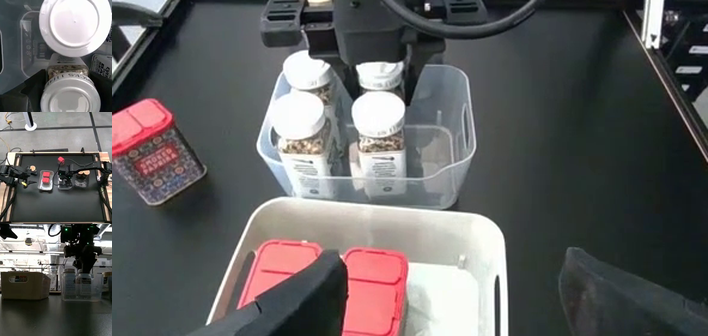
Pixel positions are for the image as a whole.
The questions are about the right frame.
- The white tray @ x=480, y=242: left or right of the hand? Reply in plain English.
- For the white tray @ x=480, y=242, it's right.
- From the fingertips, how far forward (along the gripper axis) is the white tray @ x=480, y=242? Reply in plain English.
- Estimated 190 mm.
